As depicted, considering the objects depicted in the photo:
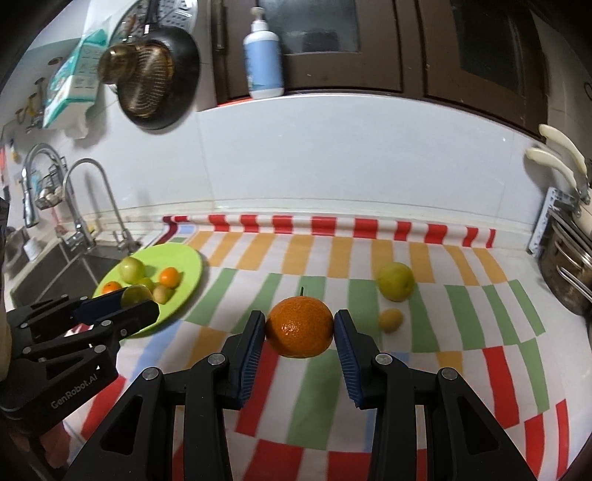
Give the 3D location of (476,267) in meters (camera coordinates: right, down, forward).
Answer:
(0.308, 0.022, 0.308)

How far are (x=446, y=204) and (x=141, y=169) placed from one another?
662mm

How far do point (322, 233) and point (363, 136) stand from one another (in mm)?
186

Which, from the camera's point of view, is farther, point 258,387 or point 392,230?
point 392,230

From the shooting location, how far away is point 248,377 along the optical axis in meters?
0.077

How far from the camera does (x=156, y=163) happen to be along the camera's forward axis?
407 millimetres

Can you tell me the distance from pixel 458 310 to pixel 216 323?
321mm

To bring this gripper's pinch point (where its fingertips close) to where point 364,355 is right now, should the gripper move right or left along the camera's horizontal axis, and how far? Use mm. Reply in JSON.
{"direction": "right", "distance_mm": 25}

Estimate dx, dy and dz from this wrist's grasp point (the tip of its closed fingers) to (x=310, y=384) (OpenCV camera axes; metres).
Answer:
(0.010, 0.090, 0.068)

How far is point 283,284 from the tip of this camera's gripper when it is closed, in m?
0.189

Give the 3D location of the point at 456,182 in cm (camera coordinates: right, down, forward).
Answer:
(28.1, -12.8, 32.1)

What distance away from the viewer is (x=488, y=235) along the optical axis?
1.092 ft

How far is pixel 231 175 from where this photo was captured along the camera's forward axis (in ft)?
1.320

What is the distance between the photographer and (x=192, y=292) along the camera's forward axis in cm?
31.0

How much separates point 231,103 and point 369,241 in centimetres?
36.2

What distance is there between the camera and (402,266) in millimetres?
263

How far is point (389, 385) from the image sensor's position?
62 mm

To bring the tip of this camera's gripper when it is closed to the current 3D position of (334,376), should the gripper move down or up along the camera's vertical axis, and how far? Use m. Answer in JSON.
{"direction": "down", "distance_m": 0.084}

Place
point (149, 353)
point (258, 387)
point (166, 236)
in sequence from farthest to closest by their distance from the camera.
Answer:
point (166, 236)
point (149, 353)
point (258, 387)

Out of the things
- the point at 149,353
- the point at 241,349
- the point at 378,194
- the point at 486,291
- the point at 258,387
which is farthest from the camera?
the point at 378,194

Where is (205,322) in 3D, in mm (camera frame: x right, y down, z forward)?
(-119, 87, 264)

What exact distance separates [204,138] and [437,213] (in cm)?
45.6

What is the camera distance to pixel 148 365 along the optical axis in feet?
0.675

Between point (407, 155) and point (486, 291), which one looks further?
point (407, 155)

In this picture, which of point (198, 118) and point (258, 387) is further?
point (198, 118)

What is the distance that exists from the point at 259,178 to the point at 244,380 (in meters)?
0.377

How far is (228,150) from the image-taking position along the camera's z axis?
1.219 ft
